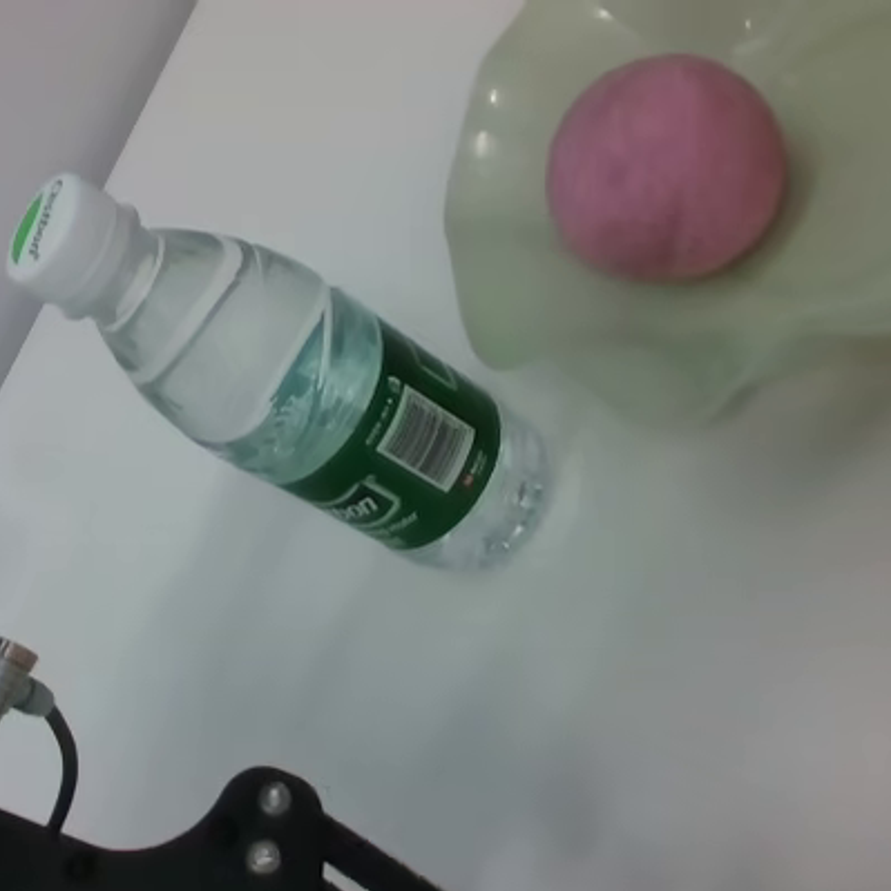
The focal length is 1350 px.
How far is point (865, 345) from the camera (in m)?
0.37
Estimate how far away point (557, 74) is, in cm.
44.4
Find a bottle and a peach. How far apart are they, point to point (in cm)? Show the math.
Bottle: at (289, 380), depth ≈ 36.8 cm
Peach: at (666, 164), depth ≈ 37.5 cm
Difference across the image ≈ 12.0 cm
Depth difference = 37.5 − 36.8 = 0.7 cm
Straight-line distance = √(difference across the image² + depth difference²) = √(12.0² + 0.7²) = 12.0 cm
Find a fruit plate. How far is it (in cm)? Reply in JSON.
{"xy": [554, 336], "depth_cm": 38.9}
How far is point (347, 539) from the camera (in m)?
0.49
